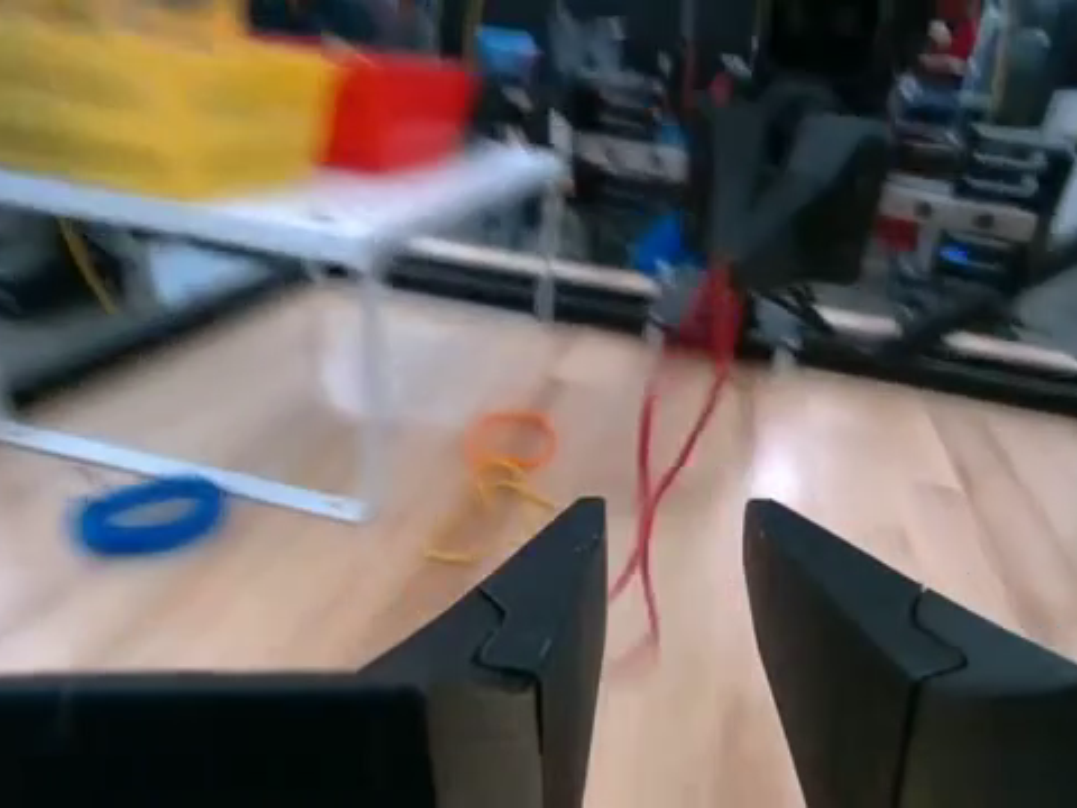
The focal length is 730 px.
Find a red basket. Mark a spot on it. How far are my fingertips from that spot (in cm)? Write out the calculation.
Where the fingertips would meet: pixel (681, 537), depth ≈ 11.0 cm
Red basket: pixel (407, 93), depth ≈ 38.4 cm
Ahead = object depth - fingertip depth = 38.4 - 11.0 = 27.4 cm
Right of the fingertips ≈ -12.0 cm
Down from the fingertips ≈ -18.7 cm
Distance = sqrt(ahead^2 + right^2 + down^2) = sqrt(27.4^2 + (-12.0)^2 + (-18.7)^2) = 35.3 cm
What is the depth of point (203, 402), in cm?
42.3
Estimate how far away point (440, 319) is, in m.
0.593
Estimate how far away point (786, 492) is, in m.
0.418
